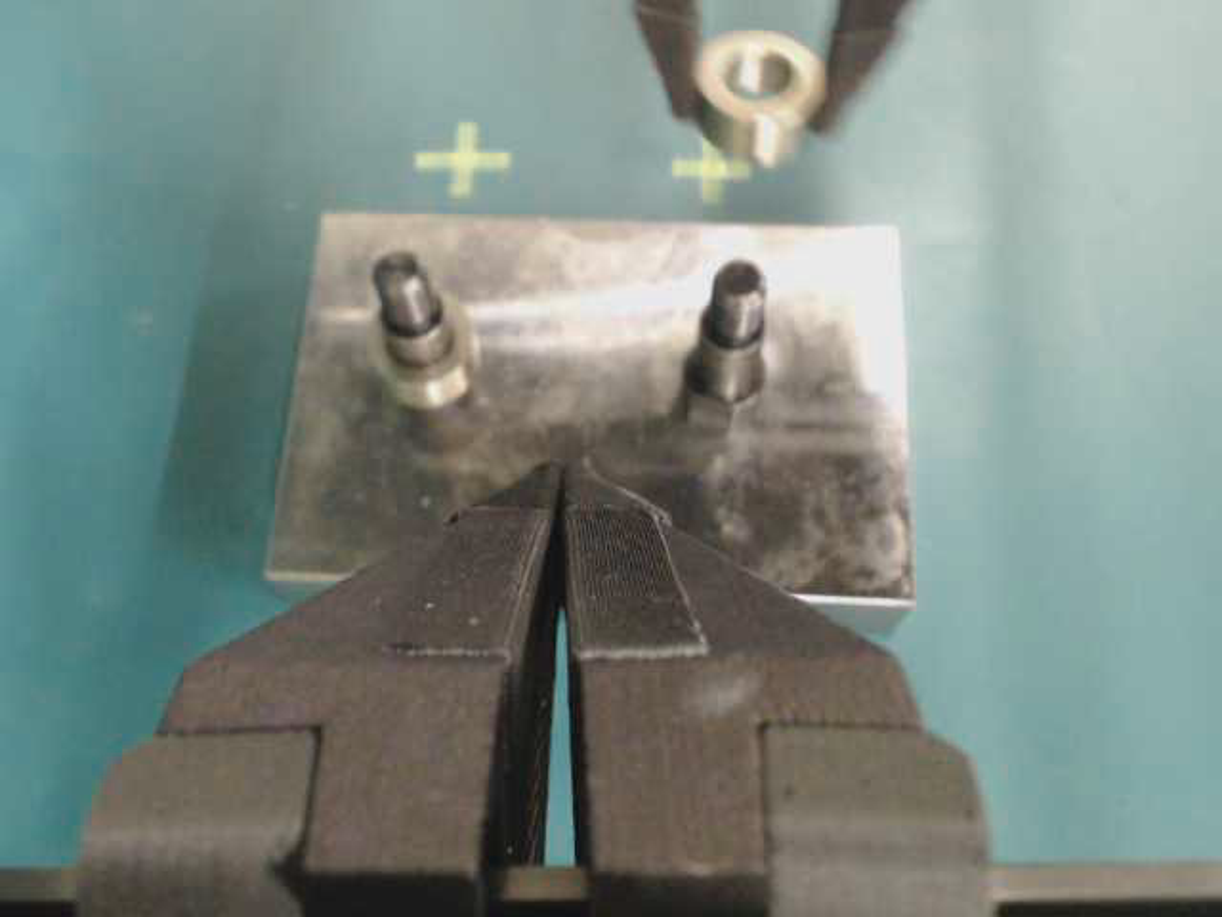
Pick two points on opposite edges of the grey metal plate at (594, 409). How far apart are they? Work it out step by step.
True span ~ 14.7 cm
Opposite edges: (292, 388), (906, 425)
Span in the image = sqrt((906 - 292)**2 + (425 - 388)**2) = 615 px
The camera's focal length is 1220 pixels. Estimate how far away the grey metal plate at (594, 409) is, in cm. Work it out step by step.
Distance from the camera = focal length * true span / span in the image = 1220 * 14.7 / 615 = 29.2 cm
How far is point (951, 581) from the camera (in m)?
0.295
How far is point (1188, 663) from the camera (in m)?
0.285
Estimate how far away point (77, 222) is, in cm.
34.3
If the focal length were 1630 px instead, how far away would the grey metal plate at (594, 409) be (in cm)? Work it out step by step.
Distance from the camera = focal length * true span / span in the image = 1630 * 14.7 / 615 = 39.0 cm
